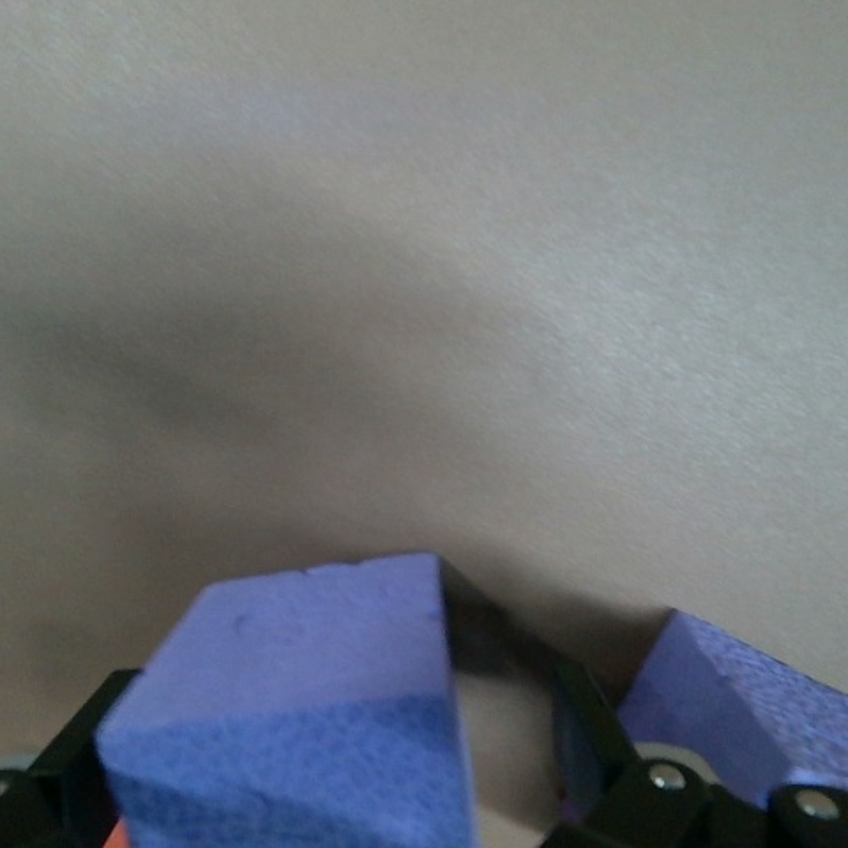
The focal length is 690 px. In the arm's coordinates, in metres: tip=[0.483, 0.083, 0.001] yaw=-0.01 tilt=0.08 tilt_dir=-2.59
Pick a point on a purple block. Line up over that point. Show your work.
Purple block: at (297, 716)
Spot straight below the gripper: (357, 659)
Gap right in the picture ≈ -0.002 m
Gap up in the picture ≈ 0.024 m (measured in the arm's xy plane; from this camera angle, the point appears below the landing spot)
Picture right, in the arm's axes = (cos(yaw), sin(yaw)) = (cos(-0.01), sin(-0.01)) = (1.000, -0.010)
Picture up, in the arm's axes = (-sin(yaw), cos(yaw)) = (0.010, 1.000)
Move = gap right × picture right + gap up × picture up = -0.002 × (1.000, -0.010) + 0.024 × (0.010, 1.000) = (-0.002, 0.024) m
Target = tip + move = (0.483, 0.083) + (-0.002, 0.024) = (0.481, 0.107) m
Length of the move = √((-0.002)² + 0.024²) = 0.024 m
Already lined up (within 0.02 m)? 0.024 ≥ 0.02, so no
